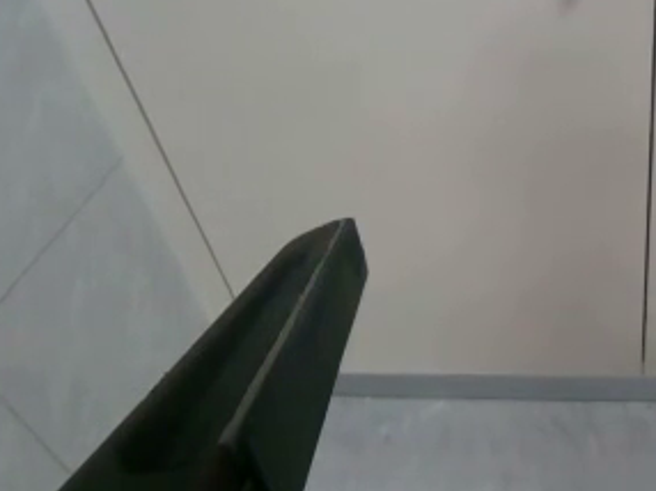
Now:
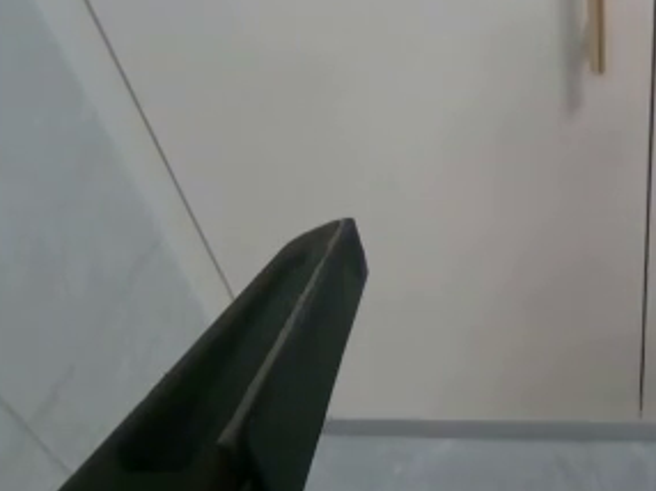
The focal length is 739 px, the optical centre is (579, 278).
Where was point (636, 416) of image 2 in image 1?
[638, 370]
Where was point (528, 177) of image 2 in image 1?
[521, 89]
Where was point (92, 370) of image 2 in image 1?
[43, 297]
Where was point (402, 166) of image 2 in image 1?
[383, 76]
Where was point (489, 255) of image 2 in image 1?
[479, 182]
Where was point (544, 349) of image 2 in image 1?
[540, 292]
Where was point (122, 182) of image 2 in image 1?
[79, 96]
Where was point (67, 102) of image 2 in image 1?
out of view
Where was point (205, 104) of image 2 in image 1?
[166, 4]
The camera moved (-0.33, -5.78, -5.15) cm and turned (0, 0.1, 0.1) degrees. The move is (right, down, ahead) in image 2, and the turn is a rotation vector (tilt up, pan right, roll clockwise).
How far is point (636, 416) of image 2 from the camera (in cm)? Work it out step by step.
In image 1: (638, 370)
Lens distortion: small
Without the rotation = (638, 370) rotated by (0, -0.1, -0.1) degrees = (637, 370)
Shift in y = 370 - 416 = -46 px
Pixels from centre = 370 - 278 = 92 px
Depth = (focal length * move down - pixels from centre * move ahead) / shift = (739 * (-5.78) - 92 * (-5.15)) / (-46) = (-4271.42 - (-473.8)) / (-46) = -3797.62 / (-46) = 82.6 cm
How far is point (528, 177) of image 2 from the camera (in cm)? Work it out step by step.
In image 1: (521, 89)
Lens distortion: small
Without the rotation = (521, 89) rotated by (0, -0.1, -0.1) degrees = (519, 89)
Shift in y = 89 - 177 = -88 px
Pixels from centre = 89 - 278 = -189 px
Depth = (focal length * move down - pixels from centre * move ahead) / shift = (739 * (-5.78) - (-189) * (-5.15)) / (-88) = (-4271.42 - 973.35) / (-88) = -5244.77 / (-88) = 59.6 cm
